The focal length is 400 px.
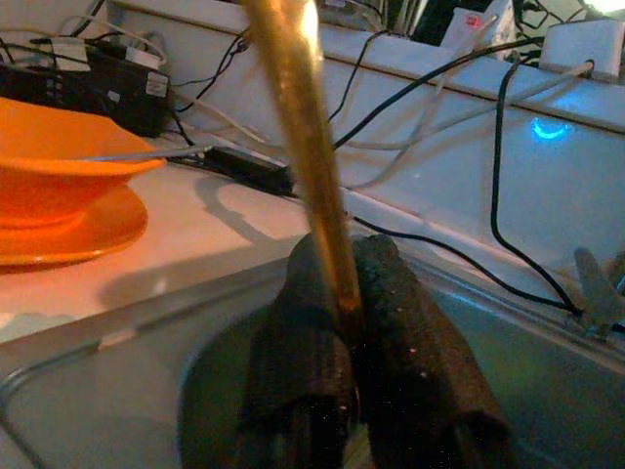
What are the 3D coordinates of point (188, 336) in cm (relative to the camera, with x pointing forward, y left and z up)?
(20.8, 6.4, -5.6)

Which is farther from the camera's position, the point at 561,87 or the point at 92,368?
the point at 561,87

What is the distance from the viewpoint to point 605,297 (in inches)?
14.03

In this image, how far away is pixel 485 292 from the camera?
1.351 feet

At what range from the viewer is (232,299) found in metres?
0.258

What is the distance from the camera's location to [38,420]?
13.4 cm

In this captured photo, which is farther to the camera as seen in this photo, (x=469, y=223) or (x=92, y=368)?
(x=469, y=223)

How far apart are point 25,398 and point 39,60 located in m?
0.727

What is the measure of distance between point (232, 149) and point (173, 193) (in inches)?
8.16

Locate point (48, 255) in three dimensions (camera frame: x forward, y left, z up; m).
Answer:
(0.209, 0.140, -0.013)

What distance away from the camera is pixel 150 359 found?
0.180 m

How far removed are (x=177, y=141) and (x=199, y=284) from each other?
1.524 feet

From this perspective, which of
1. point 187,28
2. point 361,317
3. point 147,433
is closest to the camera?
point 361,317

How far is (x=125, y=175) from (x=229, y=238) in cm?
12.8

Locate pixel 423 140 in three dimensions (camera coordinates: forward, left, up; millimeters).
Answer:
(488, -141, 113)

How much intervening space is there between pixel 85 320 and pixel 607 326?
429 millimetres

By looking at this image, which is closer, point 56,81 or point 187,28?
point 56,81

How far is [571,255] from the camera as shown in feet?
1.375

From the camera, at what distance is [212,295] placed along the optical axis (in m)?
0.251

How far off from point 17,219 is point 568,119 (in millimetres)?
498

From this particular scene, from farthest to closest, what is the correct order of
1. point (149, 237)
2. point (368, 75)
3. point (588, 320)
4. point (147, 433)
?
point (368, 75) → point (588, 320) → point (149, 237) → point (147, 433)

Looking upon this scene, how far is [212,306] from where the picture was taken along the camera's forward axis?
0.240 metres

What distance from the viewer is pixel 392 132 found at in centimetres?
50.4
